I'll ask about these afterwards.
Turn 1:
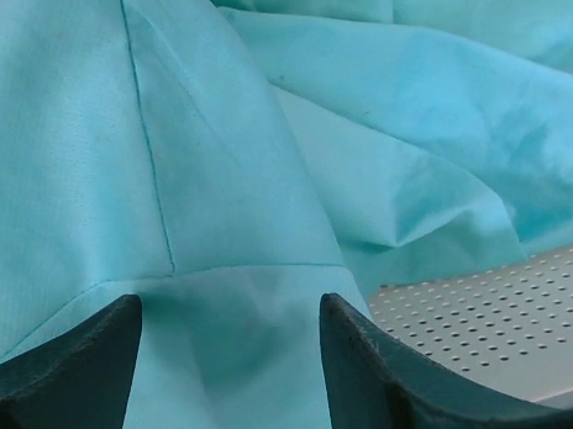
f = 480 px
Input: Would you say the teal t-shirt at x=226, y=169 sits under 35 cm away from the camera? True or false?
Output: true
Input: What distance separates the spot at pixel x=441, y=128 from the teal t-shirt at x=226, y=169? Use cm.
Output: 21
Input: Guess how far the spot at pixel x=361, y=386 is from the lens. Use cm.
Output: 9
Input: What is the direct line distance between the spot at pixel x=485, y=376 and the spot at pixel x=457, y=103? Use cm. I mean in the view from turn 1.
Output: 17
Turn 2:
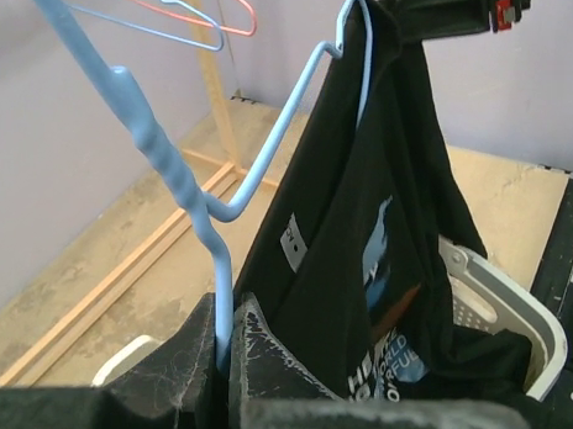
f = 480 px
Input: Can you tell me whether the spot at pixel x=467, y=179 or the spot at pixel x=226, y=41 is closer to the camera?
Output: spot at pixel x=467, y=179
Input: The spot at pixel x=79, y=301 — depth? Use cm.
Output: 74
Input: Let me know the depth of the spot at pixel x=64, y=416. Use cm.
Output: 3
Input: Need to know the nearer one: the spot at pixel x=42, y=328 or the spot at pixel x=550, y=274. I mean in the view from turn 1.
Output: spot at pixel x=42, y=328
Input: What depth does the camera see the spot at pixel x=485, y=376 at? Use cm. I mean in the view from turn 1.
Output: 25
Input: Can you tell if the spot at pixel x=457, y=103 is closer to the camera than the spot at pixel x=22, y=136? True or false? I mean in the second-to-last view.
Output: false
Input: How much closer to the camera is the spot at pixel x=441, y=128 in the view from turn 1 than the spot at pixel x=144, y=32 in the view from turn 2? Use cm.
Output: 53
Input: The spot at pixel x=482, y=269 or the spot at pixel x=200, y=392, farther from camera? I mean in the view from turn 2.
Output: spot at pixel x=482, y=269
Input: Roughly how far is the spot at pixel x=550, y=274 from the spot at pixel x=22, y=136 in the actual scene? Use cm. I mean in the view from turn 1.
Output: 30
